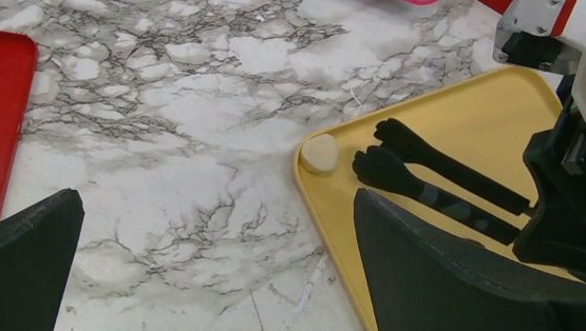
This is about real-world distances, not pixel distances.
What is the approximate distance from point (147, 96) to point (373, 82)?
8.53 inches

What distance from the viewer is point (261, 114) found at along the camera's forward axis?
0.404m

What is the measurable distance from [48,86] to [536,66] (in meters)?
0.341

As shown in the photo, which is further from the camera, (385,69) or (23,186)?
(385,69)

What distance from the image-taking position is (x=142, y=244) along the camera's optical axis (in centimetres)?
33.7

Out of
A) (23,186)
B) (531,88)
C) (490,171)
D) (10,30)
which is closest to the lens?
(23,186)

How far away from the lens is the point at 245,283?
1.156ft

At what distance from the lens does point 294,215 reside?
382 mm

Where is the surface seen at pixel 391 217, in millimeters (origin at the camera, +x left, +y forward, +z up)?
(-24, 121, -13)

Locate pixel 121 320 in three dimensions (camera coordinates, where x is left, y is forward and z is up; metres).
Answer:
(0.121, 0.315, -0.110)

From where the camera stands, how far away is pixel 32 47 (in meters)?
0.353

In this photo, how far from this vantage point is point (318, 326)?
1.180ft

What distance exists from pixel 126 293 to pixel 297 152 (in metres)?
0.173

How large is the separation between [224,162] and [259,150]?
0.033m

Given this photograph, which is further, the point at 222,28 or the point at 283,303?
the point at 222,28

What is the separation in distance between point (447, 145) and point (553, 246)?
16.0cm

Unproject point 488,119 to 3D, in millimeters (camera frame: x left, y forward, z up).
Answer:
(-193, 478, 46)

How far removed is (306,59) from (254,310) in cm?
23.3

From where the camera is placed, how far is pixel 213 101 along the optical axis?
0.393 meters

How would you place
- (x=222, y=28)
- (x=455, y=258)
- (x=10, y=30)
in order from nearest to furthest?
1. (x=455, y=258)
2. (x=10, y=30)
3. (x=222, y=28)

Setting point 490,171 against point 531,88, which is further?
point 531,88

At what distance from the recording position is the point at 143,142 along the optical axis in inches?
14.22

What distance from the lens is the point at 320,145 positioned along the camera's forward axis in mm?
390
